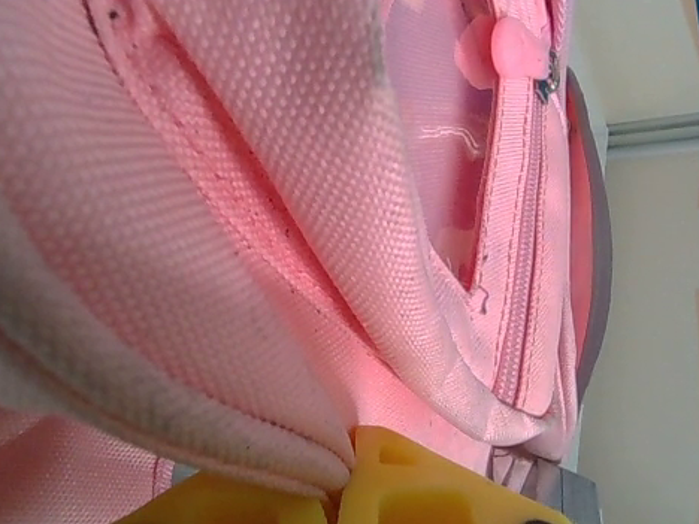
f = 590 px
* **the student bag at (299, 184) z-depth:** 67 millimetres
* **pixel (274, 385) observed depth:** 62 millimetres
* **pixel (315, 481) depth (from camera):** 73 millimetres
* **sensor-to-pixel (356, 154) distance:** 65 millimetres
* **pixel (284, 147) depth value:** 64 millimetres
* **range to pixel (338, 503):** 70 millimetres
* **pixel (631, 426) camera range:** 739 millimetres
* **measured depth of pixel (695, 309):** 757 millimetres
